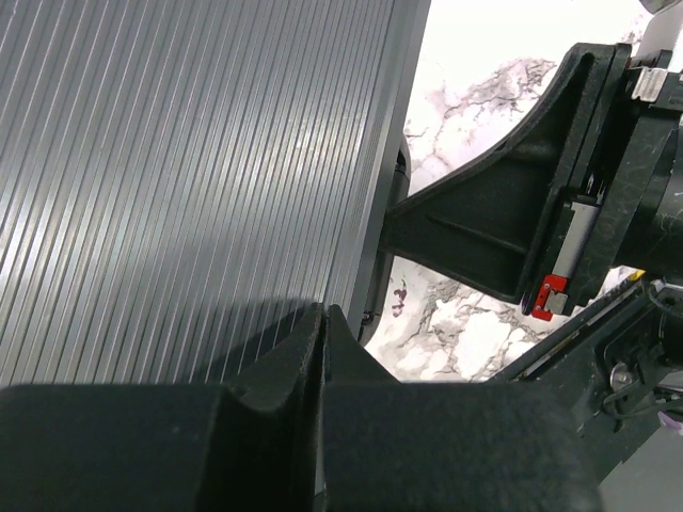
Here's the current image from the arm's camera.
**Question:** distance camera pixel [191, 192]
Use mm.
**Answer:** approximately 134 millimeters

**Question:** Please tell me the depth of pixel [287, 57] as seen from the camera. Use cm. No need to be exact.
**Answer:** approximately 15 centimeters

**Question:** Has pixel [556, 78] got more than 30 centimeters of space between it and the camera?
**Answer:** no

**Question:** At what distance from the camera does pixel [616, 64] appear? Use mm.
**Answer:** approximately 136 millimeters

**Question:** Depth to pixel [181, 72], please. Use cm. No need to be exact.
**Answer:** approximately 13 centimeters

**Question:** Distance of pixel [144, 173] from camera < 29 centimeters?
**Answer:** yes

